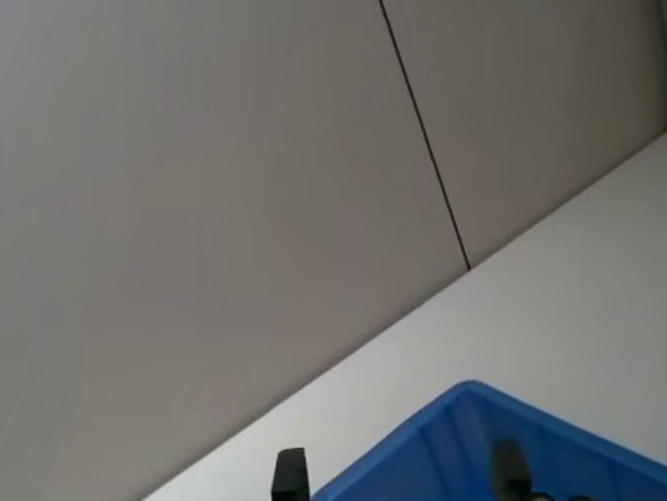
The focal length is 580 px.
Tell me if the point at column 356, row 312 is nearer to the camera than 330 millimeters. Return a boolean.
false

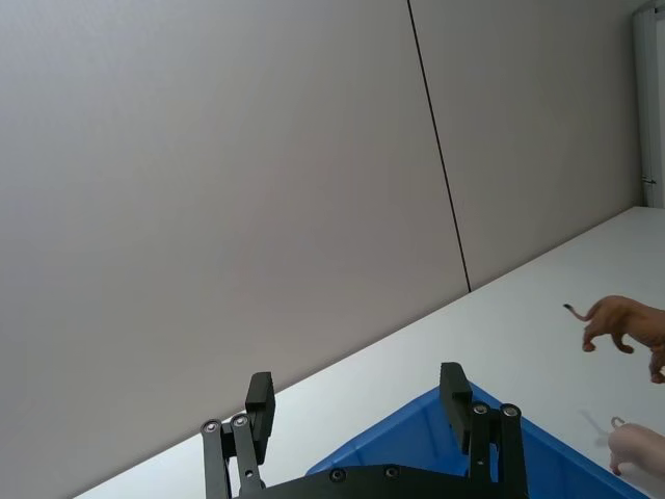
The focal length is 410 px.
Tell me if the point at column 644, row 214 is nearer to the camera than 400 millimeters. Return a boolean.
false

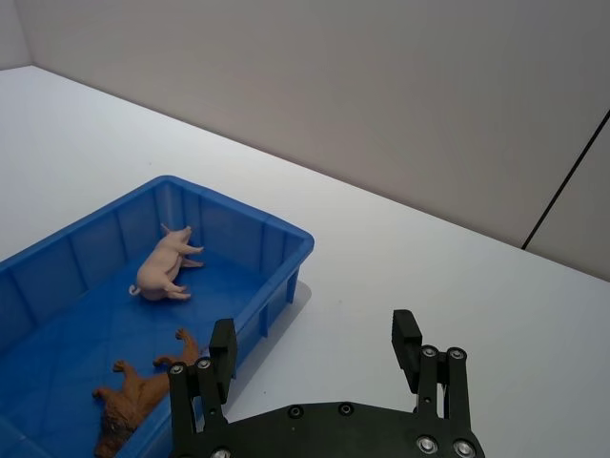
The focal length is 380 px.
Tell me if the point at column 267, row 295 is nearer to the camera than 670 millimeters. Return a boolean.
true

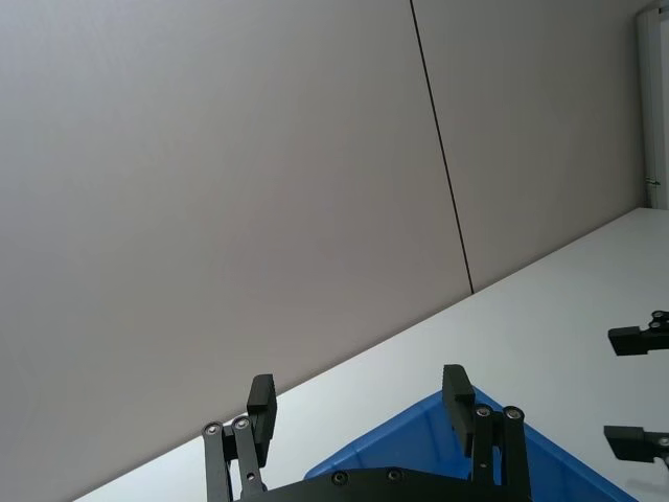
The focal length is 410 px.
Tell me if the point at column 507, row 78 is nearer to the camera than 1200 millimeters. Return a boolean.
true

